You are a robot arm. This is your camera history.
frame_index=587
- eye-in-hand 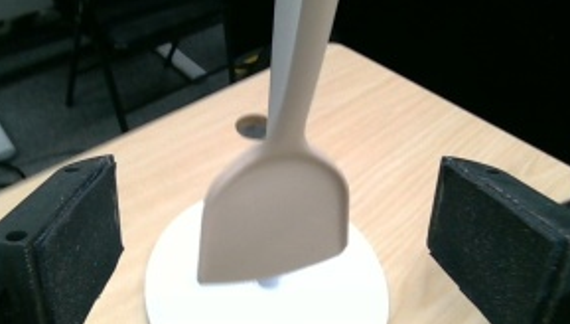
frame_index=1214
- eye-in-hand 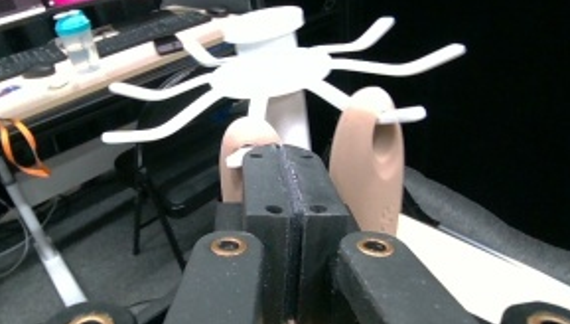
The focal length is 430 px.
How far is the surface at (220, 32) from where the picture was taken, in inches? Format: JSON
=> {"value_in": 55}
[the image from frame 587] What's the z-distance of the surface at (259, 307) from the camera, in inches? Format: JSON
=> {"value_in": 14}
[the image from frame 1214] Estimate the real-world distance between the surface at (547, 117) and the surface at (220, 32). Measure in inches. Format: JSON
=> {"value_in": 39}
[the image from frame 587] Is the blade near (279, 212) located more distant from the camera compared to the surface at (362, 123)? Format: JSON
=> {"value": false}
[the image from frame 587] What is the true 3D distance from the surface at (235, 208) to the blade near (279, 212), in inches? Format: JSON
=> {"value_in": 1}
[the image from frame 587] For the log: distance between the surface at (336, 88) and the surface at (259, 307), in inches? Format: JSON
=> {"value_in": 14}
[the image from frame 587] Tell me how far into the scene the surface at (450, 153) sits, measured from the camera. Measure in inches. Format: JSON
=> {"value_in": 21}
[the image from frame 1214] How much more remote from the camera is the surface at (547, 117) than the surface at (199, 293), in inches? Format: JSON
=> {"value_in": 46}
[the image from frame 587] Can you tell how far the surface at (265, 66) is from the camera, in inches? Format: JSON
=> {"value_in": 61}
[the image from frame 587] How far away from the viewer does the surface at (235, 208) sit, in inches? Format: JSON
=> {"value_in": 9}
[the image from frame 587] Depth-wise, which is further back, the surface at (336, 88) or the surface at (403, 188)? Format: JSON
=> {"value": "surface at (336, 88)"}
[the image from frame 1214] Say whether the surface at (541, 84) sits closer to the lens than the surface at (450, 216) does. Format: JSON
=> {"value": true}
